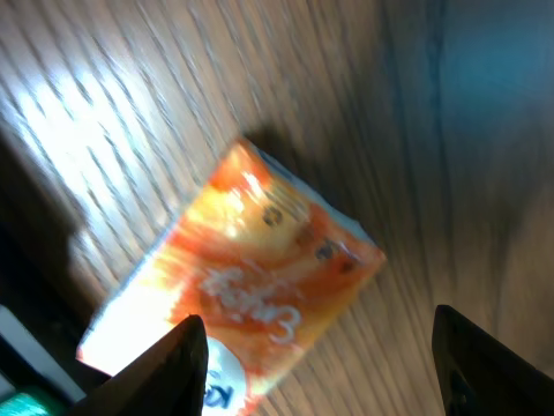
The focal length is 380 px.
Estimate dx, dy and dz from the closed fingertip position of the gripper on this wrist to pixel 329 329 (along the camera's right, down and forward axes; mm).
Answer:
(12, 12, 47)

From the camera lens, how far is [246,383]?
0.122m

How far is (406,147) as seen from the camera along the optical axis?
122 millimetres

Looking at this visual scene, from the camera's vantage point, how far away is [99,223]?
0.116 metres

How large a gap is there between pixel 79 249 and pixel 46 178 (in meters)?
0.022

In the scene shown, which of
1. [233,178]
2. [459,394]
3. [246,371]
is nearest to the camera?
[459,394]

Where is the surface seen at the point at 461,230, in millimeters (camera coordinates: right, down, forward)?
(70, 9, 136)

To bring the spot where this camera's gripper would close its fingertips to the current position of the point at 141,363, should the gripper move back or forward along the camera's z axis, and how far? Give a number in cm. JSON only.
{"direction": "back", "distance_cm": 2.2}

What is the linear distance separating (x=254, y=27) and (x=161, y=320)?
8.7 centimetres

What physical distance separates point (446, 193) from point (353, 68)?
0.184ft

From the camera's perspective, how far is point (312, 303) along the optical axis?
0.370ft

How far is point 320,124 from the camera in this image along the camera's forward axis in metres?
0.116

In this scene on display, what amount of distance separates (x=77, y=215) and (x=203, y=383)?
0.198 ft

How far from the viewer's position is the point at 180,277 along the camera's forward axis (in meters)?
0.108

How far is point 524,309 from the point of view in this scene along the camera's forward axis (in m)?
0.154

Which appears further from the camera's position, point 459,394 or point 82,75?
point 82,75

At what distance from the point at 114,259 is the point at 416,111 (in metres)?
0.106

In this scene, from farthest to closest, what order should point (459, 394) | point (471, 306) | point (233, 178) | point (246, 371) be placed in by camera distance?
point (471, 306) → point (246, 371) → point (233, 178) → point (459, 394)

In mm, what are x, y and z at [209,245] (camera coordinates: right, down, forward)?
(-18, 10, 105)

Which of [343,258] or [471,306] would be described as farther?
[471,306]

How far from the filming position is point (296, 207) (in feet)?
0.331

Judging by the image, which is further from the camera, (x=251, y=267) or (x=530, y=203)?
(x=530, y=203)

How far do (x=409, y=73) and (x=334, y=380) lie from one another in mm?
119

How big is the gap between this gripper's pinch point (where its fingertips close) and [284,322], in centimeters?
2.1

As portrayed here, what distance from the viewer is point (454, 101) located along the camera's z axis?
11.9 centimetres

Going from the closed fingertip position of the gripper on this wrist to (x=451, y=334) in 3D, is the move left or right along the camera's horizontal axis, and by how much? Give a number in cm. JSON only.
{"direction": "right", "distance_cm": 3.0}

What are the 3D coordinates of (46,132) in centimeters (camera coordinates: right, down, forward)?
(-6.2, -2.0, 10.6)
